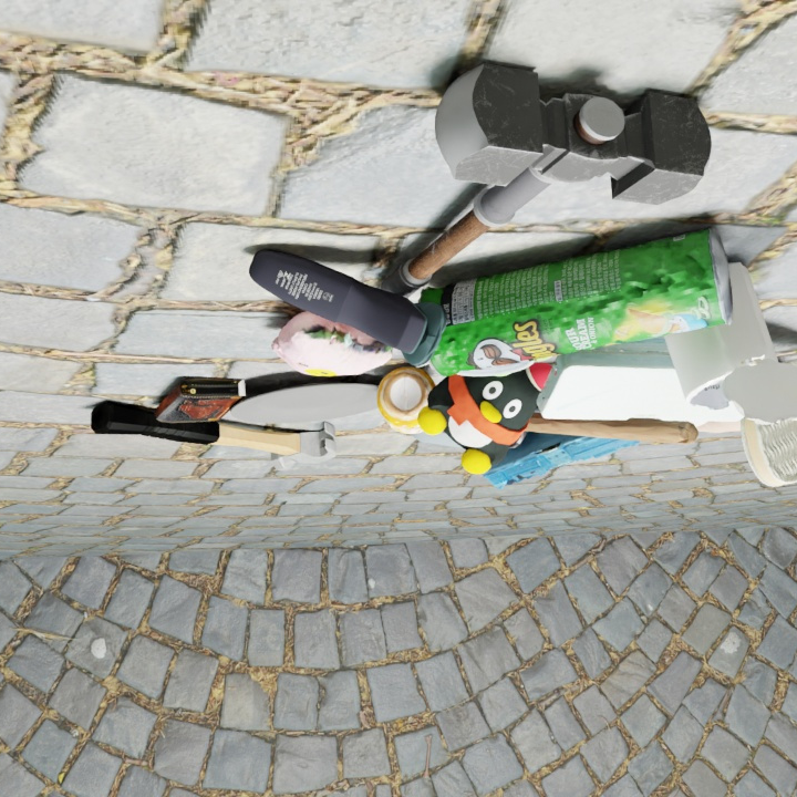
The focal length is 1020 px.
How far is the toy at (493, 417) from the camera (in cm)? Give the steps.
Opposite edges: (418, 413), (535, 412)
Physical size across the line of sight ≈ 11.3 cm
Apparent size = √((535 - 418)² + (413 - 412)²) = 117 px
Distance = focal length · physical size / apparent size = 1020 · 11.3 / 117 = 98.5 cm
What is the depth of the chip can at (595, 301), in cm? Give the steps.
Opposite edges: (434, 348), (730, 285)
Physical size across the line of sight ≈ 22.2 cm
Apparent size = √((730 - 434)² + (348 - 285)²) = 303 px
Distance = focal length · physical size / apparent size = 1020 · 22.2 / 303 = 74.7 cm
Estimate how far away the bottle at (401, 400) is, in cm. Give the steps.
Opposite edges: (406, 366), (406, 434)
Physical size across the line of sight ≈ 7.1 cm
Apparent size = 434 - 366 = 68 px
Distance = focal length · physical size / apparent size = 1020 · 7.1 / 68 = 106.5 cm
